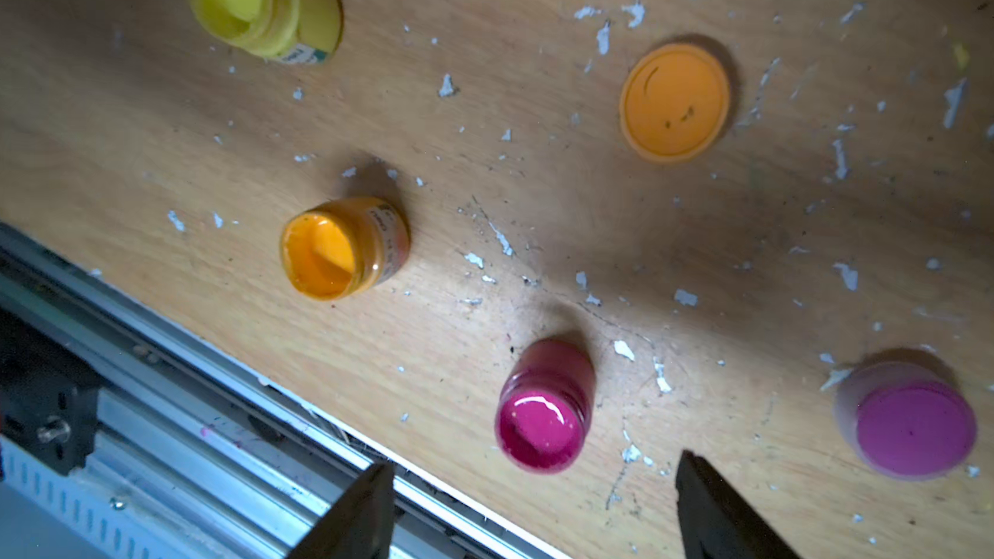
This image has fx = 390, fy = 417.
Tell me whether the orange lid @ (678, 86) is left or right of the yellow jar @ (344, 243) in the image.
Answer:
Right.
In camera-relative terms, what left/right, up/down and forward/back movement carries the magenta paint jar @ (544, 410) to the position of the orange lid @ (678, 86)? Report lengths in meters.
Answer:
Right 0.040 m, up 0.095 m, back 0.011 m.
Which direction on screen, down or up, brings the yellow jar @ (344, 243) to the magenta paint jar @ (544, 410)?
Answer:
Down.
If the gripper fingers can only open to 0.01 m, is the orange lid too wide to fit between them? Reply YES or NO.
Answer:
YES.
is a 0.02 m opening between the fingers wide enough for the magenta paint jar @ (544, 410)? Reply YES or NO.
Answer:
NO.
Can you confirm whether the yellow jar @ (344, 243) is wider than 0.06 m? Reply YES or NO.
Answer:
NO.
